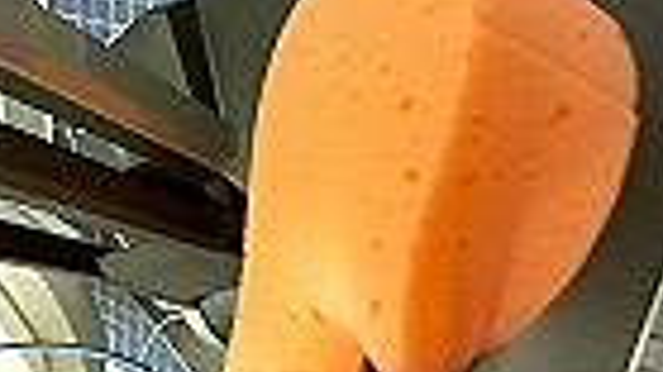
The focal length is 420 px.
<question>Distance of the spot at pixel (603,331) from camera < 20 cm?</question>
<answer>No.</answer>
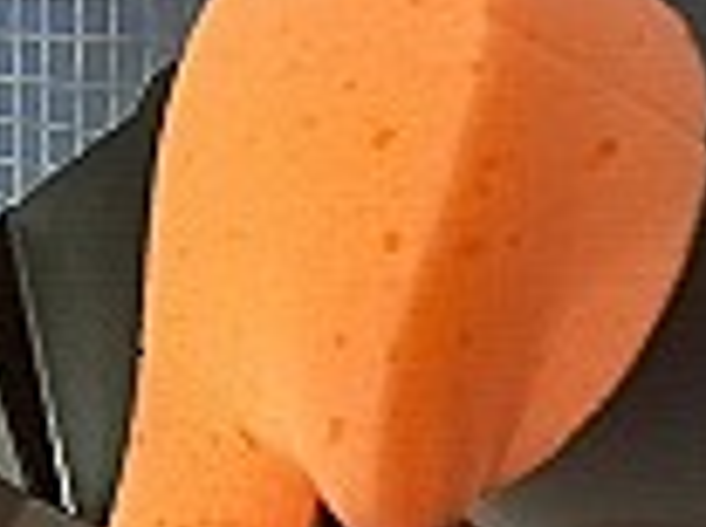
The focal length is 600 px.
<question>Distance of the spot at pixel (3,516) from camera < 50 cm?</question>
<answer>Yes.</answer>
